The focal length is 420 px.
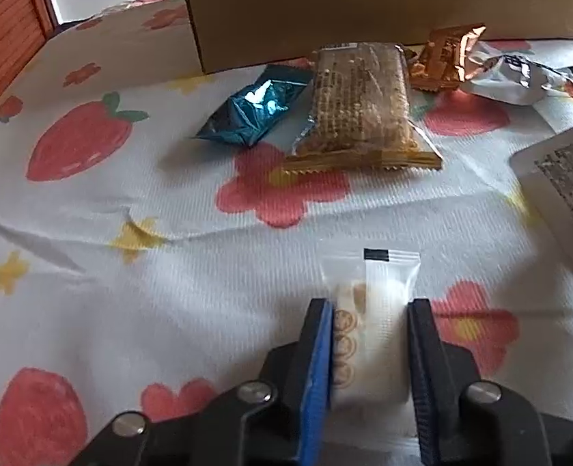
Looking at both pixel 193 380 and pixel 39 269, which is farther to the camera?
pixel 39 269

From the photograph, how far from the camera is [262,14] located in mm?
220

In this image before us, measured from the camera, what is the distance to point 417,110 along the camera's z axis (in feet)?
0.65

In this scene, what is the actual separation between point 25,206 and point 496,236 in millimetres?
225

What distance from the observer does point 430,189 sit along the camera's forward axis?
161 millimetres

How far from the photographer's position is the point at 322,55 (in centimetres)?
20.4

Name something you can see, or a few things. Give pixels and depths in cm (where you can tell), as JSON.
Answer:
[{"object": "teal packet", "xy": [254, 108], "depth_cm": 18.5}, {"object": "clear cracker pack", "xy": [360, 105]}, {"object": "small white wafer packet", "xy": [368, 324], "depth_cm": 11.5}, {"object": "orange packet", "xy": [445, 59], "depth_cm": 19.9}]

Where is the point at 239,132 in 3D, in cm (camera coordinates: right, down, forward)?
(-2.2, -4.4, 18.3)

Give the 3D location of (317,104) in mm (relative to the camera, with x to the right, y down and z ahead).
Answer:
(12, -55, 175)

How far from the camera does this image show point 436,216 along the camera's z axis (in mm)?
152

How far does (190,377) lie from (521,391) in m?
0.10

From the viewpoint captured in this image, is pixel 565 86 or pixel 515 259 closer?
pixel 515 259

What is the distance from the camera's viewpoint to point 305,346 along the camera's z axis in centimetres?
9.9

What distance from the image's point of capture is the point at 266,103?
0.622ft

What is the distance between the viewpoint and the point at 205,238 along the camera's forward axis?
16.2 centimetres

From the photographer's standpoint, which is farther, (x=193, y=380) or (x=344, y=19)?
(x=344, y=19)

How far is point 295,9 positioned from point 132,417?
221mm

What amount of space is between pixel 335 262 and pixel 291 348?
0.04 meters
